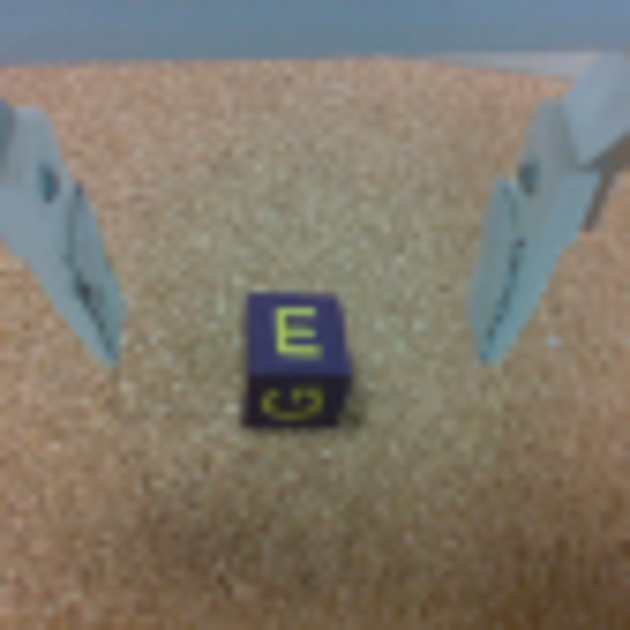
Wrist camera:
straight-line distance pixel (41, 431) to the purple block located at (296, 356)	0.092 meters
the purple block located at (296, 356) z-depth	0.266 meters
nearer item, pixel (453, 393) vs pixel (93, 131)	pixel (453, 393)
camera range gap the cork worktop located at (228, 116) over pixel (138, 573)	0.160 meters
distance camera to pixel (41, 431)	0.273 meters
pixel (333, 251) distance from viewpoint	0.354 meters
